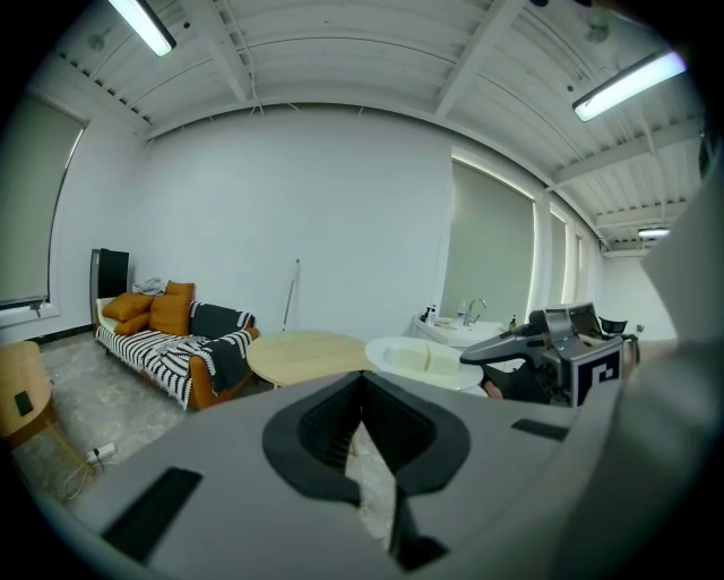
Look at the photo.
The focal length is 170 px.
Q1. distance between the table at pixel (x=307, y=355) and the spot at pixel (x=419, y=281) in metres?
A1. About 1.04m, straight-line.

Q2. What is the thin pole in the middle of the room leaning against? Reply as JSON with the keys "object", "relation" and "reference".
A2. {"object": "thin pole", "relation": "leaning against", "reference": "wall"}

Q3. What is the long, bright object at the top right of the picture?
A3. It is a ceiling light.

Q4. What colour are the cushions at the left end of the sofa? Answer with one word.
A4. Orange

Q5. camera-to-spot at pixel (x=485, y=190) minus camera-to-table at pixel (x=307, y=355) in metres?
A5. Roughly 0.76m.

